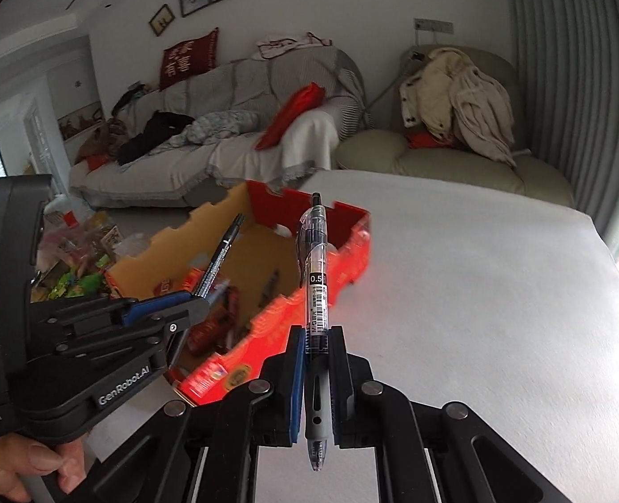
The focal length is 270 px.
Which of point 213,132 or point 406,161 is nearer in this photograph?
point 406,161

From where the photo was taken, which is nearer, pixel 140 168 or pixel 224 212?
pixel 224 212

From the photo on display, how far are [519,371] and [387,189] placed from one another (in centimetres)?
44.8

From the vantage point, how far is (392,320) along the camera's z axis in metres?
0.307

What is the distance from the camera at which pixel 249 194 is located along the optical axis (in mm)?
471

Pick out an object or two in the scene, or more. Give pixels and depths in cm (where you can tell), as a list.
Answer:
- clear gel pen (317, 279)
- grey table (492, 315): 28.4 cm

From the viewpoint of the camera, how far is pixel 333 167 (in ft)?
3.458

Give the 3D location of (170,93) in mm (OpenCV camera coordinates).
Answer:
(-1159, -1327, 1790)

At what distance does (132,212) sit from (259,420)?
2.284 m

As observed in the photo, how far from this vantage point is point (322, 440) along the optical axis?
0.092 metres

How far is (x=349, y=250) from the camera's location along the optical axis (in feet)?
1.025

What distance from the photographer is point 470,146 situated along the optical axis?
992 millimetres

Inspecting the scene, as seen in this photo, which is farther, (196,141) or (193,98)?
(193,98)

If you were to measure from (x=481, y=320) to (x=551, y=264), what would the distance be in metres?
0.212

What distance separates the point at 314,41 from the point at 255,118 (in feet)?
2.225

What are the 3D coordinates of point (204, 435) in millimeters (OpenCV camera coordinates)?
(-30, 52, 61)

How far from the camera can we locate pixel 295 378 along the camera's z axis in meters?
0.084

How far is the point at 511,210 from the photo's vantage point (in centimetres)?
45.6
